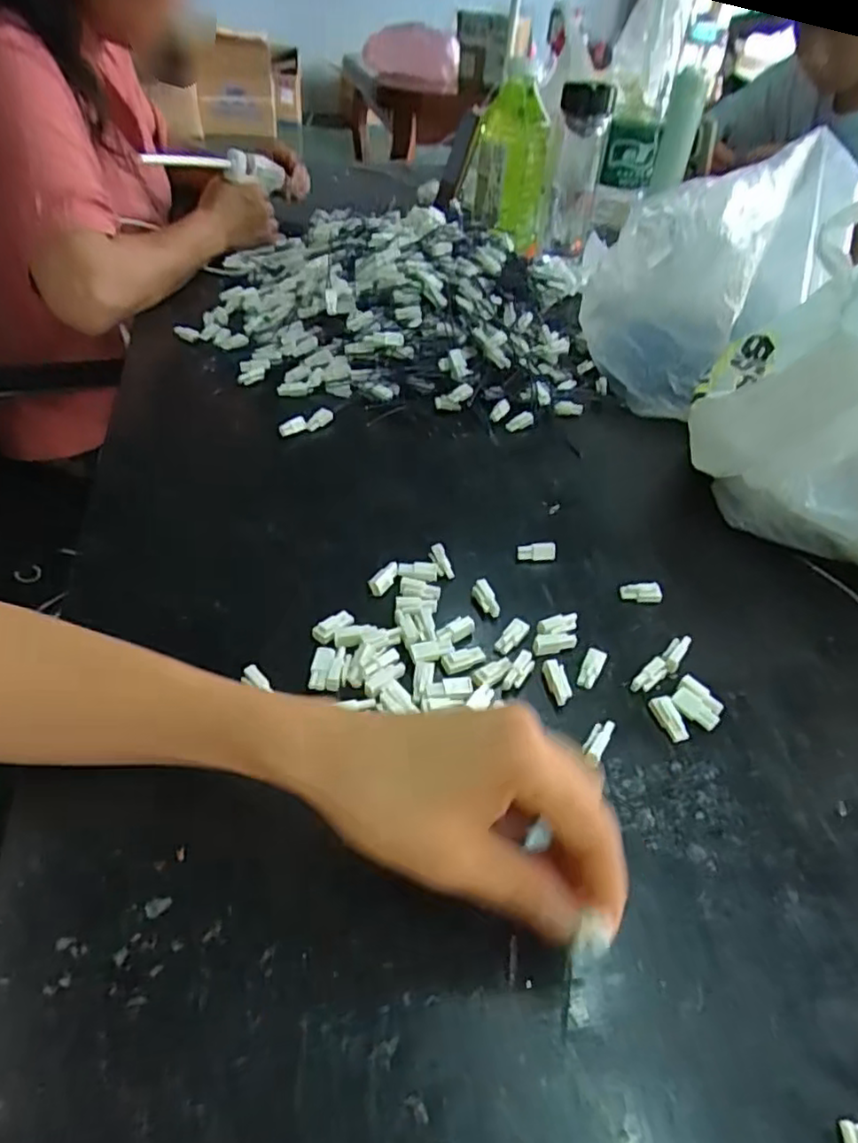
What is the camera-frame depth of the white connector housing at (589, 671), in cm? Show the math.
Edge pixels: (599, 649), (582, 689)
True size across the view ≈ 2.5 cm
Apparent size = √((599 − 582)² + (689 − 649)²) = 43 px
Focal length ≈ 650 px
Depth = focal length × true size / apparent size = 650 × 2.5 / 43 = 37.8 cm
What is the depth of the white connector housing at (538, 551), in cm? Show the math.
Edge pixels: (516, 554), (556, 551)
True size across the view ≈ 2.7 cm
Apparent size = √((556 − 516)² + (554 − 551)²) = 40 px
Depth = focal length × true size / apparent size = 650 × 2.7 / 40 = 43.9 cm
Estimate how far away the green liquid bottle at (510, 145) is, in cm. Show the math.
Edge pixels: (524, 59), (504, 234)
True size across the view ≈ 24.0 cm
Apparent size = √((524 − 504)² + (234 − 59)²) = 176 px
Depth = focal length × true size / apparent size = 650 × 24.0 / 176 = 88.6 cm
